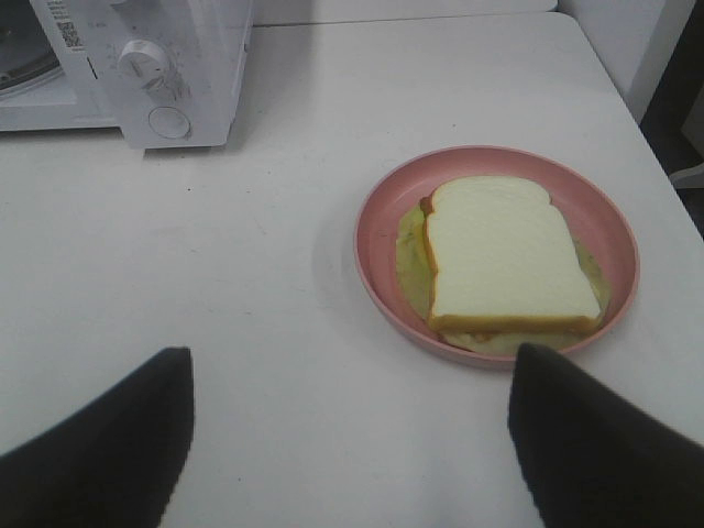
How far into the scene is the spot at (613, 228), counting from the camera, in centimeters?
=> 42.3
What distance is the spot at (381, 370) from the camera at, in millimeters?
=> 384
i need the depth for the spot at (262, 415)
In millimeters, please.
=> 367
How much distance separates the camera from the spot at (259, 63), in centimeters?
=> 64.0
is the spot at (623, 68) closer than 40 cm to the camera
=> no
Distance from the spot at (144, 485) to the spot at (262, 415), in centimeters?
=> 28.4
